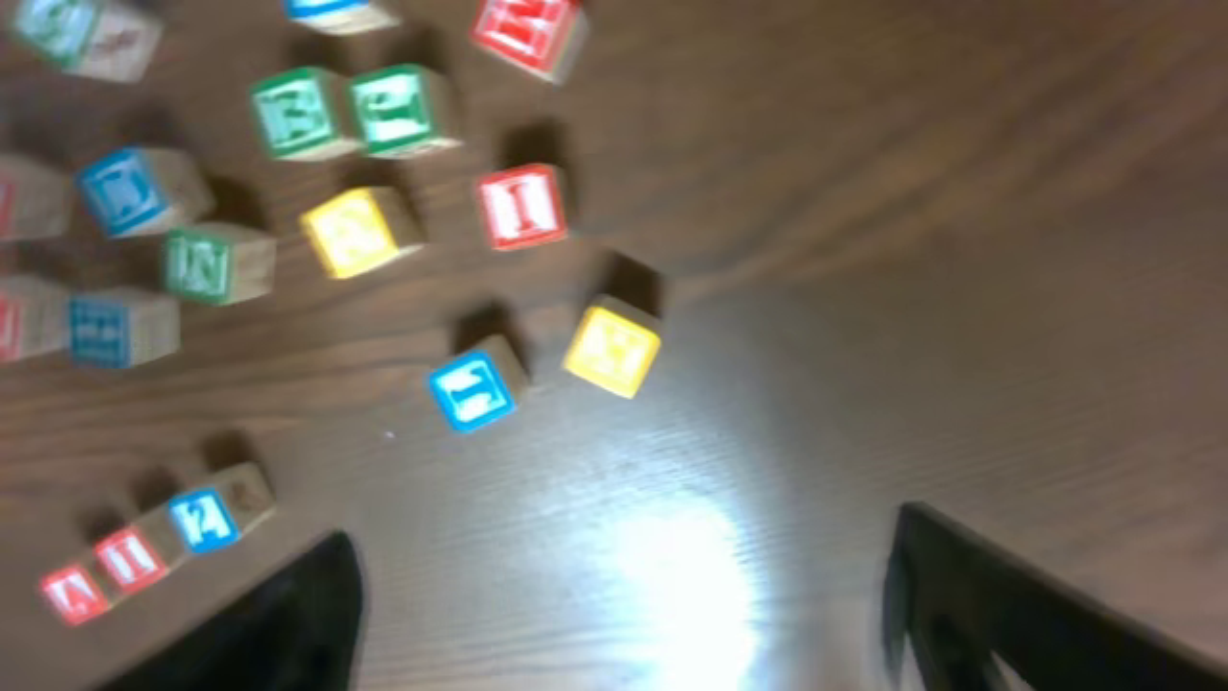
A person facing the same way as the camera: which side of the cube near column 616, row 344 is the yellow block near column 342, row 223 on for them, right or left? Left
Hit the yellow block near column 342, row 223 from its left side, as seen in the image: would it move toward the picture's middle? Yes
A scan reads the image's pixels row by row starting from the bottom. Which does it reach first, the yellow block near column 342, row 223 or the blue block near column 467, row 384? The blue block
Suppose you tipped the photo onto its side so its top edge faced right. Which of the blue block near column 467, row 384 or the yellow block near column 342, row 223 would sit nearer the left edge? The blue block
